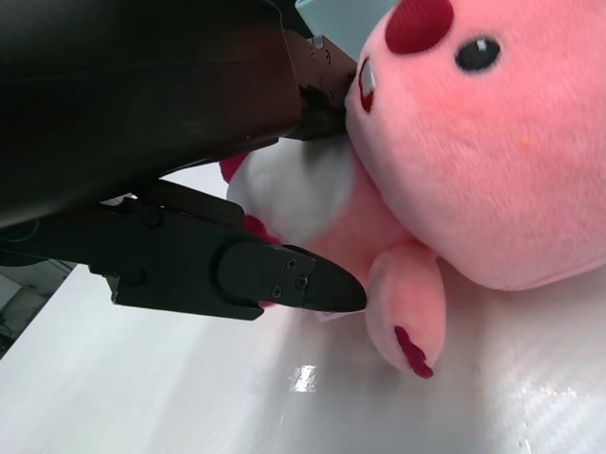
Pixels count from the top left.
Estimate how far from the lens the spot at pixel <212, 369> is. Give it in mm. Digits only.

202

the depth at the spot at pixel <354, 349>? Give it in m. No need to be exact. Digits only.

0.16

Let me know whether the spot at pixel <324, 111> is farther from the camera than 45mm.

Yep.

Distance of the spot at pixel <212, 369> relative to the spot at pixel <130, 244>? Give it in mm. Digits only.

142

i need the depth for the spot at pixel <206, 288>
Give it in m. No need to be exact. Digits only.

0.09

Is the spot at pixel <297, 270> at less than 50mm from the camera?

Nope.

